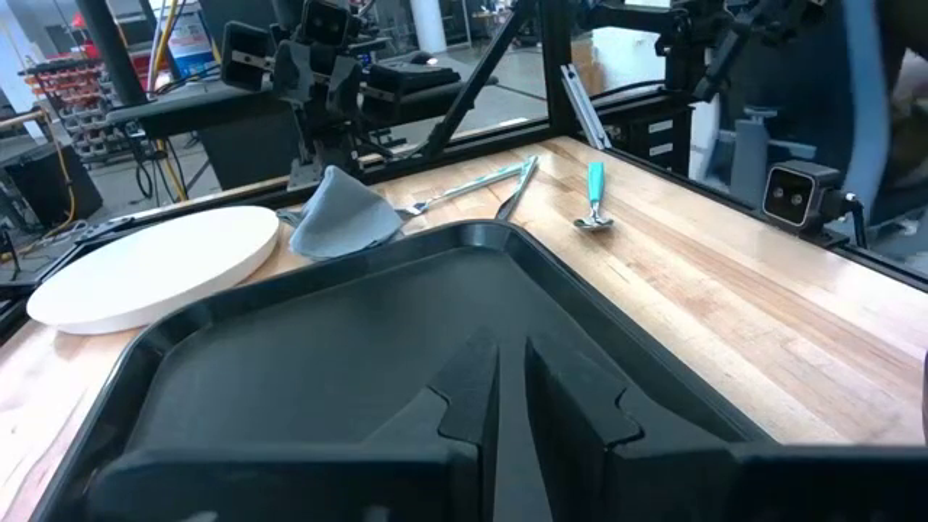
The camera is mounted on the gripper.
tool tip to the grey napkin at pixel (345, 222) = 41.9 centimeters
the tray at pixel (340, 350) forward offset from the gripper tips along the gripper's axis = 21.8 centimeters
wrist-cam end effector alignment to the tray = 10.9 centimeters left and 12.8 centimeters down
